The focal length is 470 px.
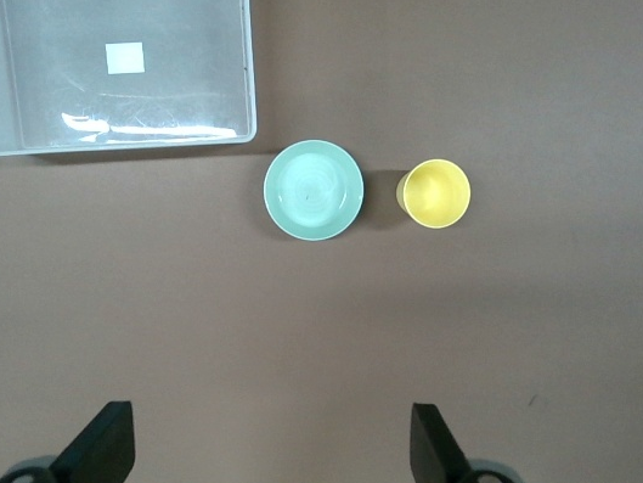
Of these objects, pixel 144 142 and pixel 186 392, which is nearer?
pixel 144 142

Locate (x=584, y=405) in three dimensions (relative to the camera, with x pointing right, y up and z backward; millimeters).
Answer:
(369, -231, -668)

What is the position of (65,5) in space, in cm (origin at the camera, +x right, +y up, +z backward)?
(-31.3, 28.8, -56.4)

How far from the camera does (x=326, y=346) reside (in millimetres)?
635

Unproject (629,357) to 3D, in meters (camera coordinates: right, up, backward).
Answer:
(0.427, -0.161, -0.664)

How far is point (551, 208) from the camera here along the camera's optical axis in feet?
2.077

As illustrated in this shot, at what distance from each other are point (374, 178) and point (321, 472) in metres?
0.416

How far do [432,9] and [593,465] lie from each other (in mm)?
666

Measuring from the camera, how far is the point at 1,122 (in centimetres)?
55.8

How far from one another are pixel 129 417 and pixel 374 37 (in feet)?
1.838

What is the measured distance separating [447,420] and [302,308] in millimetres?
261

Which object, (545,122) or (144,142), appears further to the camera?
(545,122)

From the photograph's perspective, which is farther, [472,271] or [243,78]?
[472,271]

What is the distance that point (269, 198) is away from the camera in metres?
0.588

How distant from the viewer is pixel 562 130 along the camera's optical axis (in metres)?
0.622

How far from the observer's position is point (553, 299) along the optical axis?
25.50 inches

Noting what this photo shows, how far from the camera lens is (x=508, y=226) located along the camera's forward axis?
2.075 ft

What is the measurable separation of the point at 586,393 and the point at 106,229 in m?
0.693

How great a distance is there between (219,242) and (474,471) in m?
0.530

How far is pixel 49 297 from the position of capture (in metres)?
0.602

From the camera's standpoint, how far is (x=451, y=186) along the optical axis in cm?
58.1
